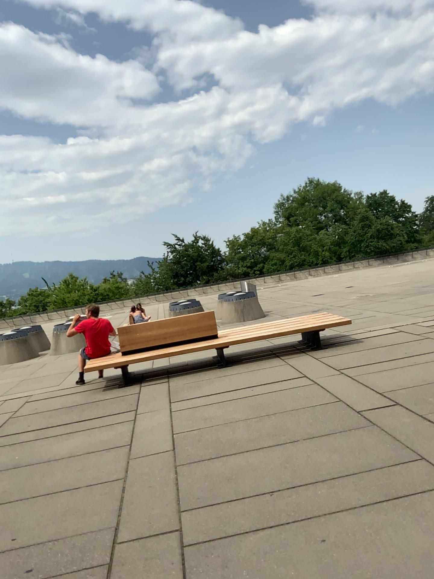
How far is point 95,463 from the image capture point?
4090 millimetres

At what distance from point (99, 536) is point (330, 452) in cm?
172

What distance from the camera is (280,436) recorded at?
405 cm

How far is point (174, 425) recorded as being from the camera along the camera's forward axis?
4.78 metres

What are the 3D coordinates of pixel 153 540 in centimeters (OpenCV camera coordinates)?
(-37, 147, 279)

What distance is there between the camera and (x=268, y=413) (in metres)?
4.68

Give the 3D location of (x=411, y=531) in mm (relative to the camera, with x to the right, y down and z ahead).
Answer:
(1000, 1258, 2479)

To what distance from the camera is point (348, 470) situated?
3268mm

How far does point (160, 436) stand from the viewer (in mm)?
4508

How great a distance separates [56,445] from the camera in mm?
4680

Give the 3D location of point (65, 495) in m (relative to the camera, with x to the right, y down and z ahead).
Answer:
(-1.13, 1.55, 3.58)

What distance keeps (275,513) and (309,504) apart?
22 cm

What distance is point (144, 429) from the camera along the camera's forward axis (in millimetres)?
4770

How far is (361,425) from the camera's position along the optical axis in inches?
158
